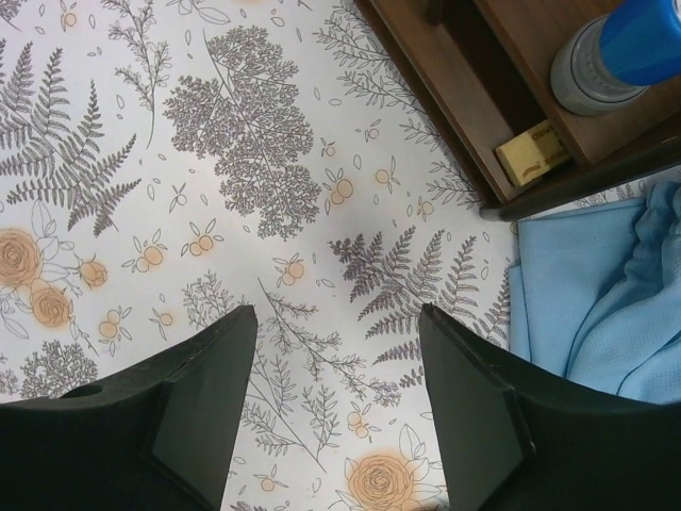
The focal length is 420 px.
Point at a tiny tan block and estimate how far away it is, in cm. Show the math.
Position in the image: (535, 151)
Edge pixels: (521, 134), (543, 173)
Size in pixels = √((543 − 521)² + (173 − 134)²) = 45 px
Physical size ≈ 2.1 cm
Distance = focal length × physical size ÷ size in pixels = 420 × 2.1 ÷ 45 = 19.6 cm
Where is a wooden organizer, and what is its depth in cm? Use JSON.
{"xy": [474, 59], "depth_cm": 20.4}
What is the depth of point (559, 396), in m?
0.069
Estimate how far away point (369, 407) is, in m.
0.273
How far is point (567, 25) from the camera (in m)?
0.161
